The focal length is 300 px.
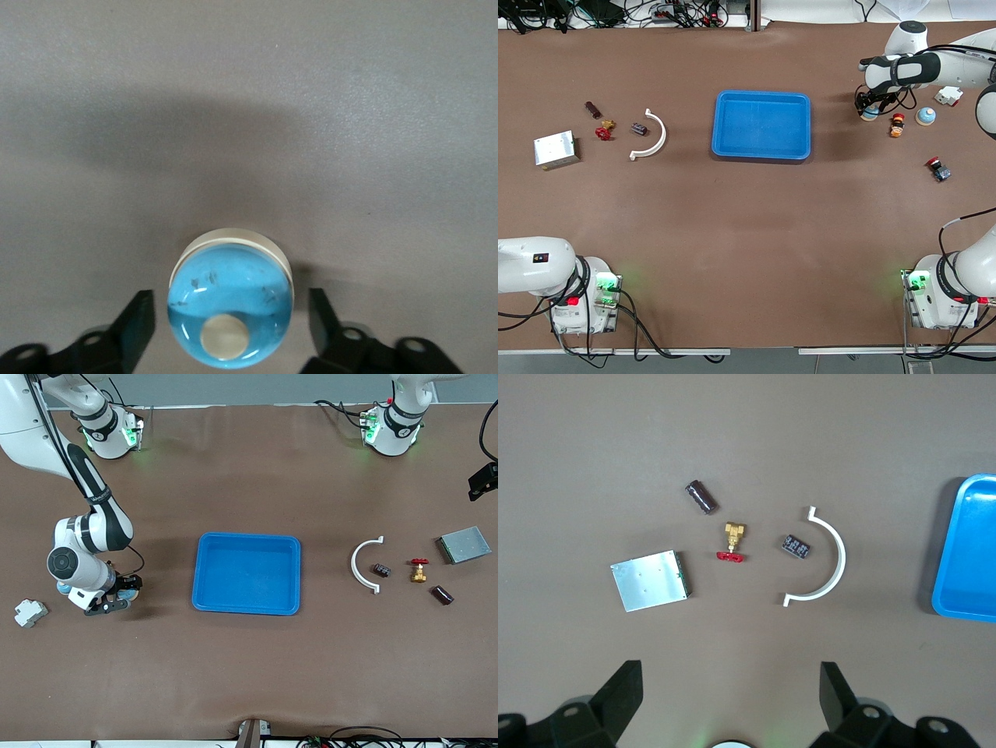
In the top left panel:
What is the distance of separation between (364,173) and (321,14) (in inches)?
2.93

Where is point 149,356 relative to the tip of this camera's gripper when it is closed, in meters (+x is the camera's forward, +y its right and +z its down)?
(0.009, -0.048, 0.037)

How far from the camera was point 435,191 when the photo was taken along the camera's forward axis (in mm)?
146

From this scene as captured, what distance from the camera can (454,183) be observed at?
145 millimetres

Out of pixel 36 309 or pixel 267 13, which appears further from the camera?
pixel 36 309

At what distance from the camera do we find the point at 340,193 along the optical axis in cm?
14.8

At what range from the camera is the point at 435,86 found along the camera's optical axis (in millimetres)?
136

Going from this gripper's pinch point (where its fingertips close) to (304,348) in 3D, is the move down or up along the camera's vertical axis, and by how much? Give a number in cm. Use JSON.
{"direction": "down", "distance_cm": 2.9}

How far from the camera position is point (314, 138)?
14.3cm

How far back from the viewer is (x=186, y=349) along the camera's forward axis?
0.13m

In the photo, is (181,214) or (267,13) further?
(181,214)

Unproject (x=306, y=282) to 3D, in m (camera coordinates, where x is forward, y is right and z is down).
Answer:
(0.159, 0.030, 0.050)

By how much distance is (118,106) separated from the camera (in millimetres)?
143

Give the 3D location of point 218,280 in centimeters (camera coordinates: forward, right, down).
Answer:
(12.7, -1.4, 3.9)

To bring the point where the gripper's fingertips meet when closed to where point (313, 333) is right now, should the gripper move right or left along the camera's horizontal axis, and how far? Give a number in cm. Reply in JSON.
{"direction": "right", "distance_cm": 4.0}

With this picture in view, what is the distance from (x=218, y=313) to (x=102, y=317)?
0.283 feet

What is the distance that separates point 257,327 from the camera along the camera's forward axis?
4.91 inches

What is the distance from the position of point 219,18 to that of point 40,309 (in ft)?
0.60

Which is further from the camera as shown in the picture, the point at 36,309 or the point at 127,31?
the point at 36,309

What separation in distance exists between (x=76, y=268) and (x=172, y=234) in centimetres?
5.7

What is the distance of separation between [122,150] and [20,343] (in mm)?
132

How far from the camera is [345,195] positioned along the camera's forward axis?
0.486 ft

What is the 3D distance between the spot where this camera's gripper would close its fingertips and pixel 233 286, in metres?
0.04

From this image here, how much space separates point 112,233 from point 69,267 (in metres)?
0.03

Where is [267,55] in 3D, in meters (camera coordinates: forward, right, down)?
(0.136, 0.008, -0.060)
